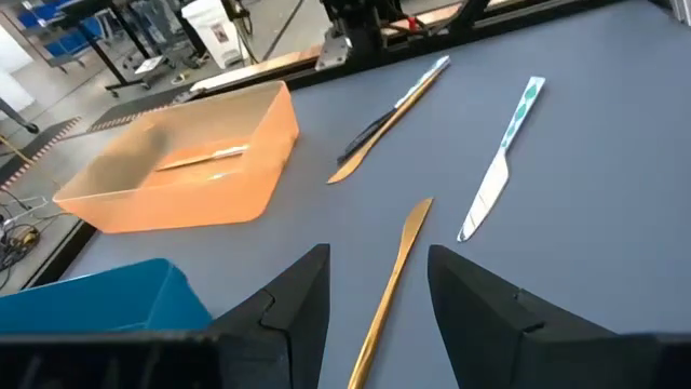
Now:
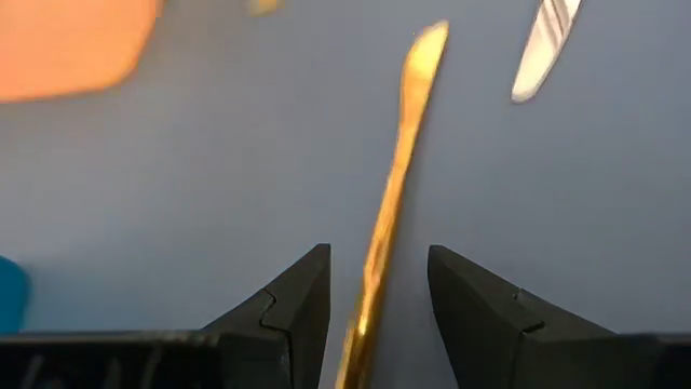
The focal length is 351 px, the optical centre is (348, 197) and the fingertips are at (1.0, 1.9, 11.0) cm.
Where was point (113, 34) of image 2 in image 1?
[257, 195]
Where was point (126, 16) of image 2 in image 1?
[263, 186]
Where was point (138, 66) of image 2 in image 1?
[265, 211]
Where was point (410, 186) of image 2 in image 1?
[400, 285]
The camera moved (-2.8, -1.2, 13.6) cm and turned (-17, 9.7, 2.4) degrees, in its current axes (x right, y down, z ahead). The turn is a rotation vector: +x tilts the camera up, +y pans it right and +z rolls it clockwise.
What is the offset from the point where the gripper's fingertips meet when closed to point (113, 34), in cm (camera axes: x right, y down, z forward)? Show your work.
Match in image 1: (257, 195)
Lens distortion: small
Without the rotation = (257, 195) rotated by (17, -9.7, -2.4) degrees = (181, 89)
Disparity in x = 181 - 113 = 68 px
Pixels from centre = 181 - 348 = -167 px
Depth = (focal length * move right - pixels from centre * move ahead) / disparity = (351 * (-2.8) - (-167) * 13.6) / 68 = (-982.8 - (-2271.2)) / 68 = 1288.4 / 68 = 18.9 cm
Right of the camera ~ -12.8 cm
Down from the camera ~ -9.0 cm
Offset = (right, down, depth) - fingertips = (-12.8, -9.0, 18.9) - (1.0, 1.9, 11.0) = (-13.8, -10.9, 7.9) cm
If I closed now, would that point be between the fingertips? no
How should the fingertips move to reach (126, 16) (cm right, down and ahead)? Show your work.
Match in image 1: (263, 186)
Lens distortion: small
Without the rotation = (263, 186) rotated by (17, -9.7, -2.4) degrees = (187, 79)
Disparity in y = 79 - 16 = 63 px
Pixels from centre = 79 - 197 = -118 px
Depth = (focal length * move down - pixels from centre * move ahead) / disparity = (351 * (-1.2) - (-118) * 13.6) / 63 = (-421.2 - (-1604.8)) / 63 = 1183.6 / 63 = 18.8 cm
Right of the camera ~ -12.1 cm
Down from the camera ~ -9.9 cm
Offset = (right, down, depth) - fingertips = (-12.1, -9.9, 18.8) - (1.0, 1.9, 11.0) = (-13.1, -11.8, 7.8) cm
If I closed now, would that point be between the fingertips? no
